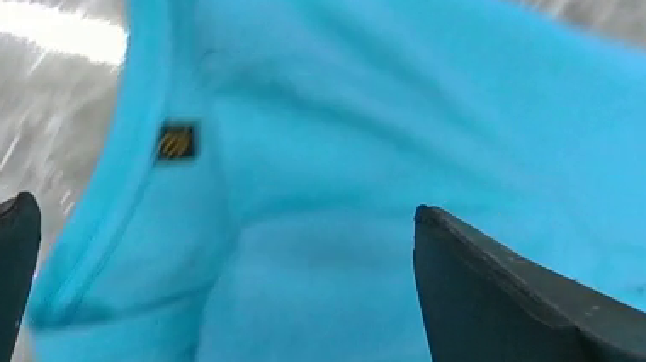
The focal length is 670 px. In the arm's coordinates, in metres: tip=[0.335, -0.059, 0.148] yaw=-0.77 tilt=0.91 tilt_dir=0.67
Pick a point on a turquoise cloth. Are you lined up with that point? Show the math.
Turquoise cloth: at (232, 347)
Where the gripper would land if it went straight down: (185, 185)
Offset right in the picture ~ 0.021 m
Offset up in the picture ~ -0.069 m
Picture right, in the arm's axes = (cos(yaw), sin(yaw)) = (cos(-0.77), sin(-0.77)) = (0.718, -0.696)
Picture up, in the arm's axes = (-sin(yaw), cos(yaw)) = (0.696, 0.718)
Move = offset right * picture right + offset up * picture up = 0.021 * (0.718, -0.696) + (-0.069) * (0.696, 0.718) = (-0.033, -0.064) m
Goal = tip + move = (0.335, -0.059) + (-0.033, -0.064) = (0.302, -0.123) m
Length of the move = sqrt((-0.033)**2 + (-0.064)**2) = 0.072 m
Lined up (within 0.02 m)? 0.072 >= 0.02, so no
